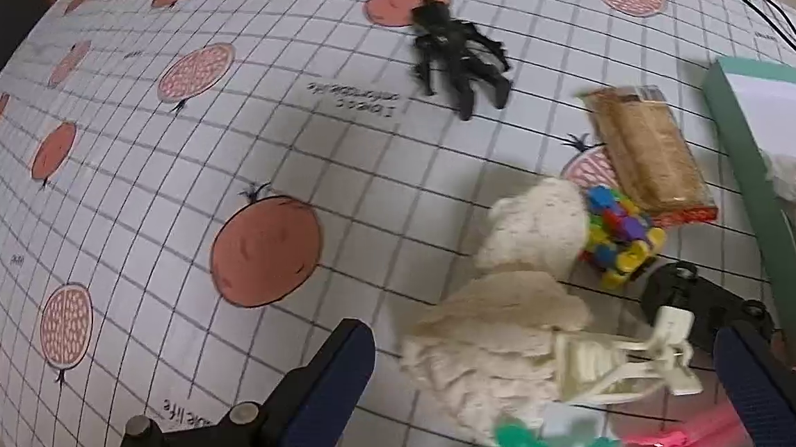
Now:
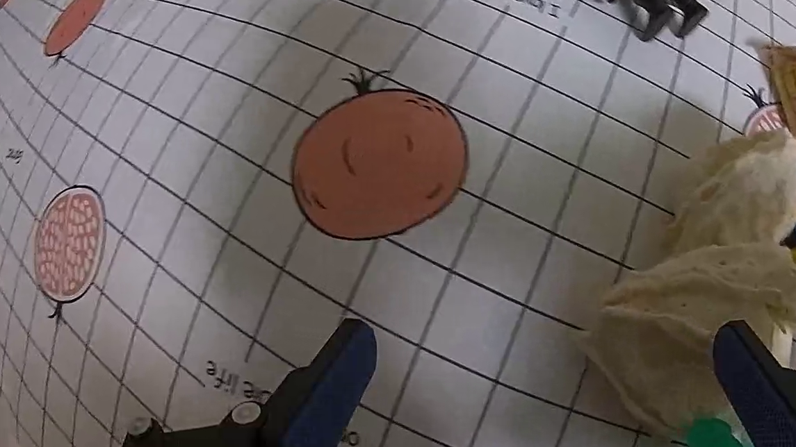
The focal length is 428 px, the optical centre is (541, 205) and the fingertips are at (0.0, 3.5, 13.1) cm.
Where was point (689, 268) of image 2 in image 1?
[455, 300]
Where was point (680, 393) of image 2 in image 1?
[481, 405]
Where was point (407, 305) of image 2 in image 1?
[286, 350]
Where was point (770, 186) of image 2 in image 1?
[523, 224]
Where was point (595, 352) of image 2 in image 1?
[416, 376]
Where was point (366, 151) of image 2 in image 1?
[256, 244]
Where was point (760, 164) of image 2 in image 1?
[510, 207]
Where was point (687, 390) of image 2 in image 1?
[485, 402]
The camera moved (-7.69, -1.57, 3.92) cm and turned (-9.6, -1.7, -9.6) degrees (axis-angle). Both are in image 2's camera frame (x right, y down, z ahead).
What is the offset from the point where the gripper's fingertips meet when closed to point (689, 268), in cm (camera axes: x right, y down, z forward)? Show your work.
In image 1: (455, 300)
Lens distortion: small
Without the rotation = (455, 300) rotated by (9.6, 1.7, 9.6) degrees = (461, 213)
Shift in x = 461 - 689 = -228 px
Pixels from centre = 461 - 541 = -80 px
Depth = (focal length · move right - pixels from centre · move ahead) / shift = (428 · (-7.69) - (-80) · 3.92) / (-228) = (-3291.32 - (-313.6)) / (-228) = -2977.72 / (-228) = 13.1 cm
Right of the camera ≈ 4.8 cm
Down from the camera ≈ 2.0 cm
Offset = (right, down, depth) - fingertips = (4.8, 2.0, 13.1) - (0.0, 3.5, 13.1) = (4.8, -1.5, 0.0) cm
If I closed now, would that point be between the fingertips? maybe
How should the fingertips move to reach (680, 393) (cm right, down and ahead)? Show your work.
In image 1: (481, 405)
Lens distortion: too large to triangulate
Depth ≈ 12.6 cm
Right of the camera ≈ 4.6 cm
Down from the camera ≈ 6.2 cm
Offset = (right, down, depth) - fingertips = (4.6, 6.2, 12.6) - (0.0, 3.5, 13.1) = (4.6, 2.7, -0.5) cm
If I closed now, would that point be between the fingertips? no
